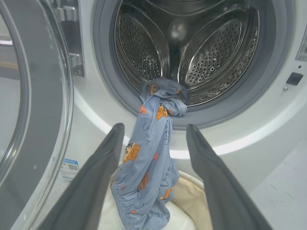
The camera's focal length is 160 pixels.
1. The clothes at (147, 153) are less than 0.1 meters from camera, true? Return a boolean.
False
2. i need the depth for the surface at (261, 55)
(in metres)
0.255 meters.
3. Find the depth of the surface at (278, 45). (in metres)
0.228 meters.
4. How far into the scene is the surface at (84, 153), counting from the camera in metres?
0.399 meters.
